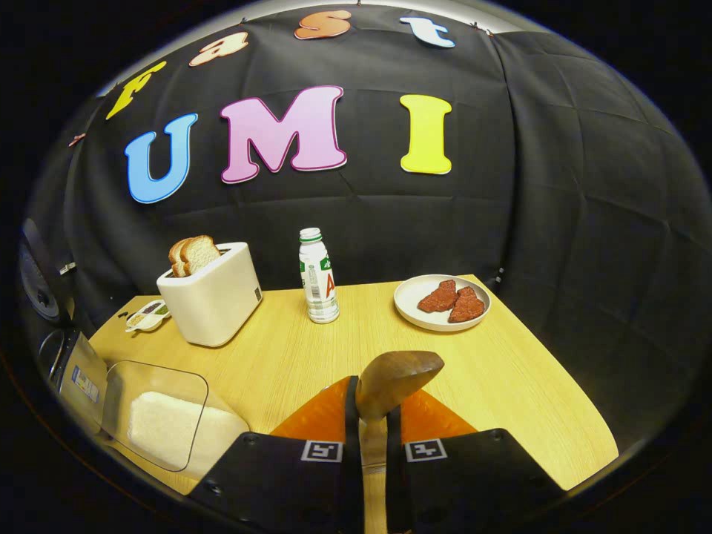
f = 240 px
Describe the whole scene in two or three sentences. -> A gripper with orange fingers holds a brown wooden object over a light wooden table. On the table are a white toaster with bread in it, a white bottle, a plate with two reddish-brown pieces of food and a clear container with something white inside. Behind it hangs a black cloth with colourful letters on it.
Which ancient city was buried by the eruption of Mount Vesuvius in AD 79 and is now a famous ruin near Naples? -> Pompeii
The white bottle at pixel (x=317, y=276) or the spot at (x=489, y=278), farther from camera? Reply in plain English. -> Measured from the camera, the farther of the white bottle at pixel (x=317, y=276) and the spot at (x=489, y=278) is the spot at (x=489, y=278).
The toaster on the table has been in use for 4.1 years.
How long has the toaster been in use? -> 4.1 years
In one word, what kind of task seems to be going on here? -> Cooking
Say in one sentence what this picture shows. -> A wide-angle view from a gripper shows a wooden table with food and a toaster in front of a black cloth decorated with large colourful letters.
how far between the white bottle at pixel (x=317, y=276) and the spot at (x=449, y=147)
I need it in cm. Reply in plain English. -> The vector from the white bottle at pixel (x=317, y=276) to the spot at (x=449, y=147) has a length of 56.1 cm.
